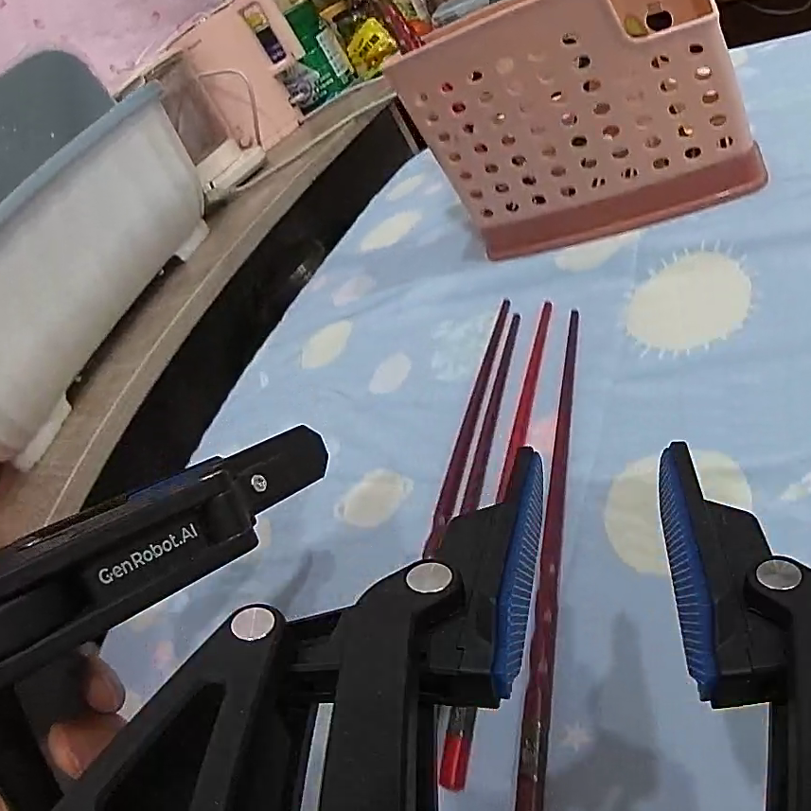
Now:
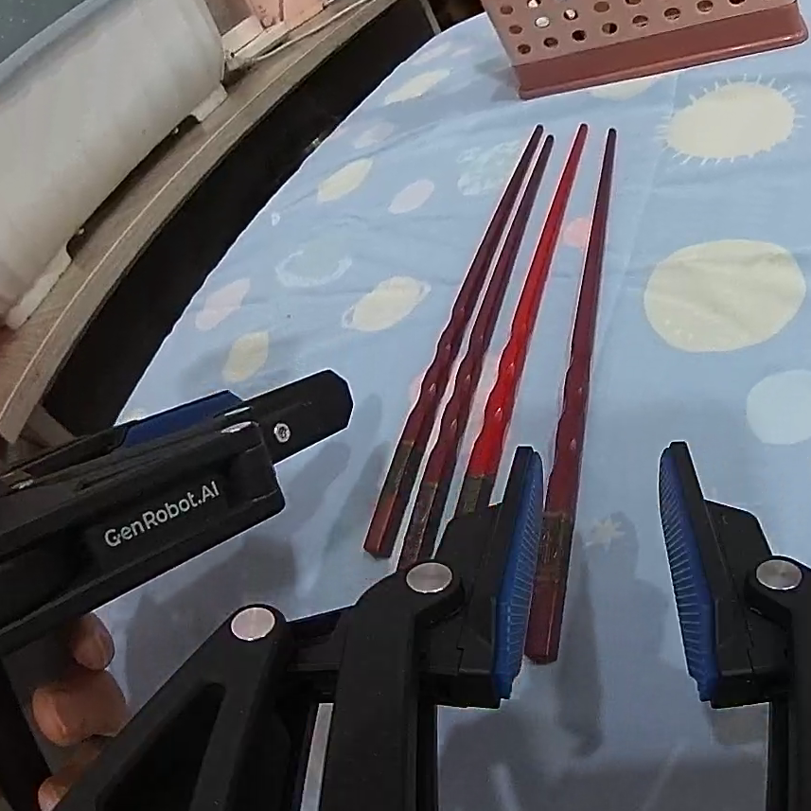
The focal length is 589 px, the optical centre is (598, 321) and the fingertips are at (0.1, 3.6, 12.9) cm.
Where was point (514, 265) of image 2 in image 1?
[487, 470]
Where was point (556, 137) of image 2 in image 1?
[522, 317]
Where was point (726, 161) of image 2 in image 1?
[683, 353]
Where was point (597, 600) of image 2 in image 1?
[570, 784]
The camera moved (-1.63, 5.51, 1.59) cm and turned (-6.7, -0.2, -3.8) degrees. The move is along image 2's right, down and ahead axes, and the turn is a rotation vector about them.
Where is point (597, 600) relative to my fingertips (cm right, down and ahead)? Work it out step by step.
Same point in image 1: (570, 784)
Lens distortion: too large to triangulate
Estimated depth ≈ 13.5 cm
Right of the camera ≈ 0.0 cm
Down from the camera ≈ 7.0 cm
From the fingertips = (right, down, depth) - fingertips = (0.0, 7.0, 13.5) - (0.1, 3.6, 12.9) = (-0.1, 3.4, 0.6) cm
If I closed now, would that point be between the fingertips? no
